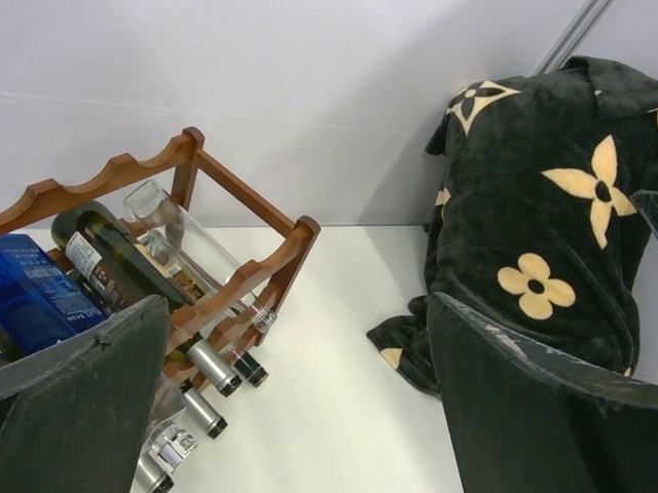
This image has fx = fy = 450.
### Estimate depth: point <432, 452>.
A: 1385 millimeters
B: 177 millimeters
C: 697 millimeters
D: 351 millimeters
C

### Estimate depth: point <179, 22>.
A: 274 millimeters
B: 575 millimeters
B

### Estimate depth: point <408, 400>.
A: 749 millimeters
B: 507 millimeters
A

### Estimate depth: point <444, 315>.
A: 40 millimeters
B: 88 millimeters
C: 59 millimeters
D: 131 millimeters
D

